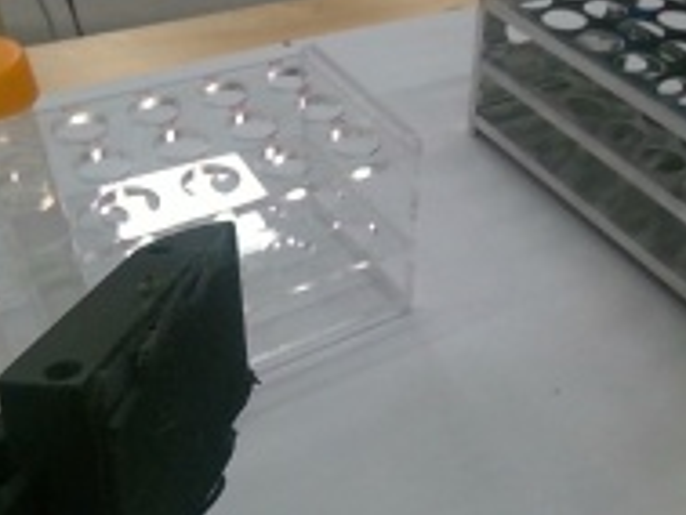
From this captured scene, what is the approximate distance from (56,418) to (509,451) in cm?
20.2

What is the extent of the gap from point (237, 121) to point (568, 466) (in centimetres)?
15.5

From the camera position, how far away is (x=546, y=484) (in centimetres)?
23.8

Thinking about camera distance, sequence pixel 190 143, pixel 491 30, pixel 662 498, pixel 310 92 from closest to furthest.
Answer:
pixel 662 498
pixel 190 143
pixel 310 92
pixel 491 30

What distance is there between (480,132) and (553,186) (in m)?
0.063

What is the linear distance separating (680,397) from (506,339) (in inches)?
2.54

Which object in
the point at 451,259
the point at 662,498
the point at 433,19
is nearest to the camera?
the point at 662,498

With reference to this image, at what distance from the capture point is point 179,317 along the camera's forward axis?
0.257ft

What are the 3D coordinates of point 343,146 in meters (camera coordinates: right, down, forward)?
(0.001, -0.036, 0.257)

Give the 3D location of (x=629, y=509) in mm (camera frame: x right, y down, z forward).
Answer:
(87, 77, 229)

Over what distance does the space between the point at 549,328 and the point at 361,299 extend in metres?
0.071

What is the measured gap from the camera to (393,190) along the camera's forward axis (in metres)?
0.256

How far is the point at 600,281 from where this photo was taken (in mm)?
308

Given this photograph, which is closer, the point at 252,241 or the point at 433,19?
the point at 252,241

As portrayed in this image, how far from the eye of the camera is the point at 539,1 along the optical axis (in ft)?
1.120

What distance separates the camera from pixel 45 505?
0.069 meters

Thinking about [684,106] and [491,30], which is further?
[491,30]

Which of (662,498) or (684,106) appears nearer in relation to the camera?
(662,498)

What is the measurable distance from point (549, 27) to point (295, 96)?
11.6cm

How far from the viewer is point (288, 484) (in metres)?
0.241

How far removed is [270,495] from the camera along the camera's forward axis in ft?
0.781

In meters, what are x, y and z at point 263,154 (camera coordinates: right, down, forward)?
(-0.024, -0.032, 0.253)

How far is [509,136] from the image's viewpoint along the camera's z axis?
0.363 m
